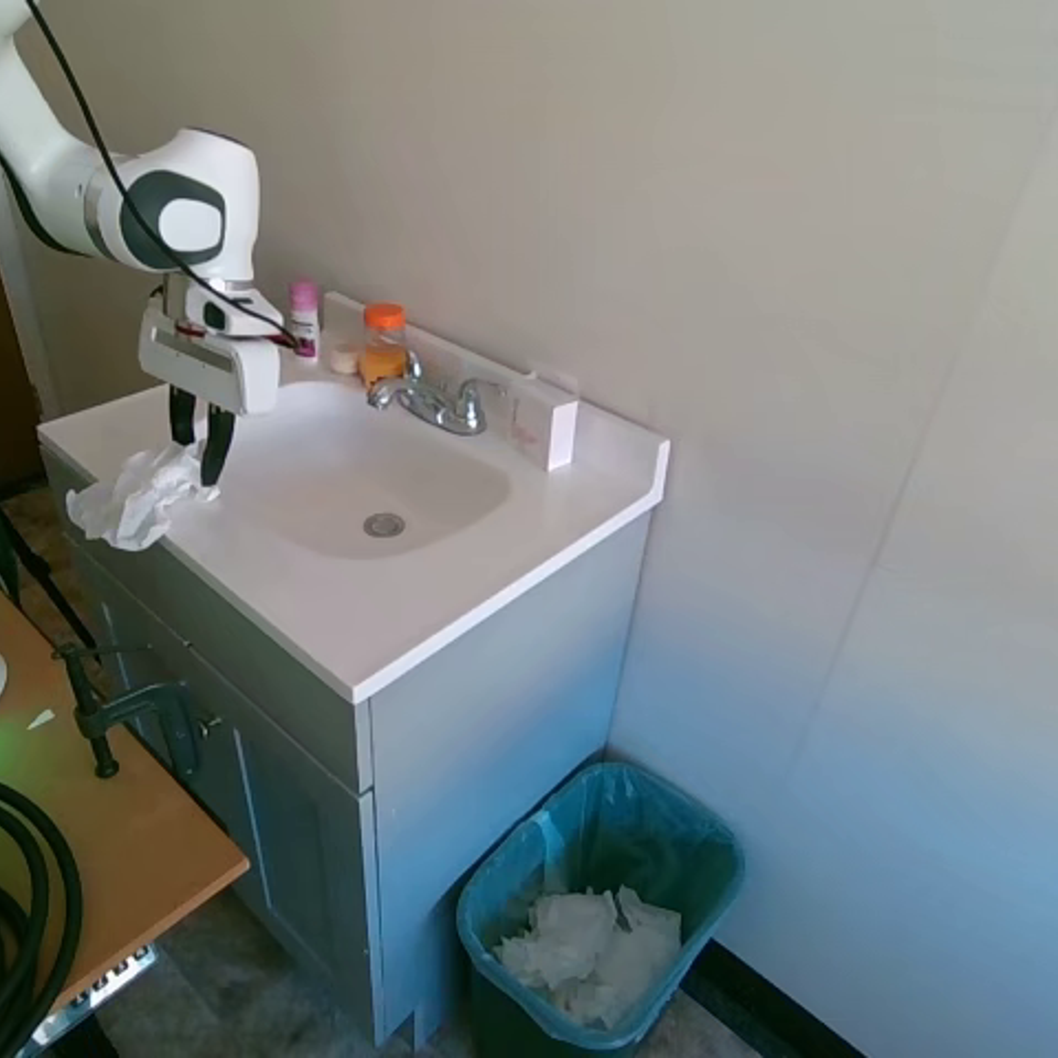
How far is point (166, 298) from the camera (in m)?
0.86
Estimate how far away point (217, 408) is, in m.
0.89
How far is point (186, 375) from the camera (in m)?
0.91
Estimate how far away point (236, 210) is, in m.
0.83
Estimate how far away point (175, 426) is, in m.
0.95
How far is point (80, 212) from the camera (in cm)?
75.7
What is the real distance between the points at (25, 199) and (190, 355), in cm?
19.9
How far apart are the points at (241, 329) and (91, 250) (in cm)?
14.6
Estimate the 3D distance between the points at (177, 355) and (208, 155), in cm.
21.0
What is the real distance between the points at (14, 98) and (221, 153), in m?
0.17
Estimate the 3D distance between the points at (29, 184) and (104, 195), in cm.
8.9
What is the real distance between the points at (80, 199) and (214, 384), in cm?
20.4
